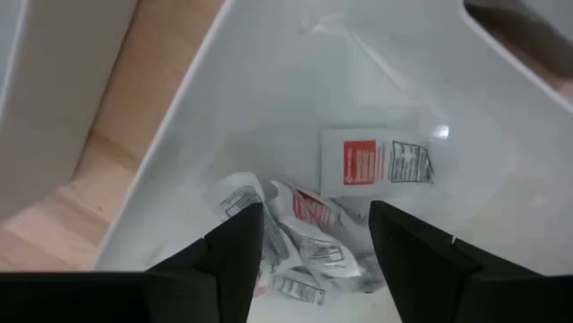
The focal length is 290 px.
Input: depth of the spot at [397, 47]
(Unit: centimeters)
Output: 12.4 cm
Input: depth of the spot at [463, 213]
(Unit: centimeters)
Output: 14.8 cm
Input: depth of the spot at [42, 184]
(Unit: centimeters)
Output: 14.0 cm
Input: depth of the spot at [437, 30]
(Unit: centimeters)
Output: 12.0 cm
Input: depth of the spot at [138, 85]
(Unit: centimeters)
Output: 13.9 cm
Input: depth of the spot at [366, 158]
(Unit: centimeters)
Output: 13.7 cm
